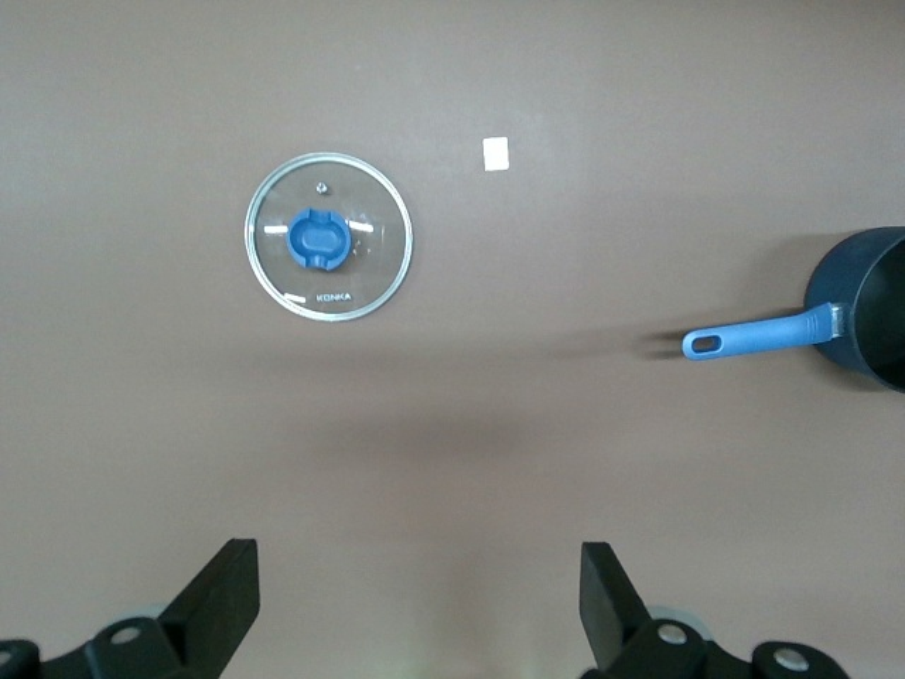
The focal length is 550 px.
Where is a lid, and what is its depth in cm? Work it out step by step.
Pixel: (328, 225)
Endpoints: (328, 153), (328, 320)
Size in pixels = 320 - 153 = 167 px
Physical size ≈ 17.3 cm
Distance = focal length · physical size / size in pixels = 550 · 17.3 / 167 = 57.0 cm
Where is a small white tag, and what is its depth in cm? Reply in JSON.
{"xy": [495, 144], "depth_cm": 56.2}
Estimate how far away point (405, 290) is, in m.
0.592
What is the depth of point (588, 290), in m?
0.596
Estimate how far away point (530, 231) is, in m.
0.581
